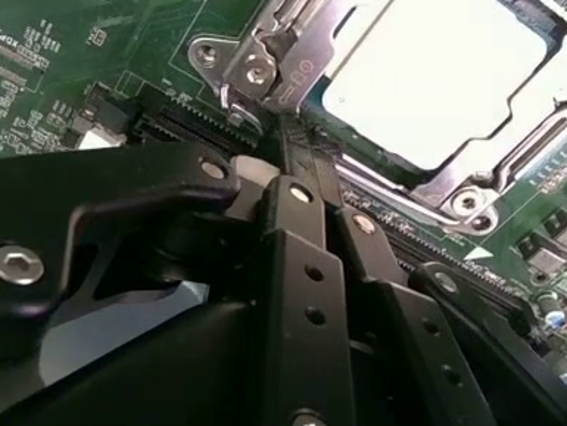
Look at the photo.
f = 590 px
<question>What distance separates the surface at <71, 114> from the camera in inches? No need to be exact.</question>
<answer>6 inches</answer>
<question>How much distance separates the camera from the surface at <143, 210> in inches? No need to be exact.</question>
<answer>4 inches</answer>
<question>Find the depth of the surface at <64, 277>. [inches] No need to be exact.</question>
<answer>3 inches</answer>
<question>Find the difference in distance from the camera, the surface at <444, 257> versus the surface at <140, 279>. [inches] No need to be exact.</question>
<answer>3 inches</answer>
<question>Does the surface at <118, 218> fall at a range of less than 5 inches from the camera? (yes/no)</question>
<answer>yes</answer>
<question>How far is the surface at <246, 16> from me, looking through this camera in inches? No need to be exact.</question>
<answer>6 inches</answer>
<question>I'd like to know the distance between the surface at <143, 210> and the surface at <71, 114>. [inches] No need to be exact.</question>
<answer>3 inches</answer>
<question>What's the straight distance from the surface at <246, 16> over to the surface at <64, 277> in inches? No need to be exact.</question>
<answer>4 inches</answer>
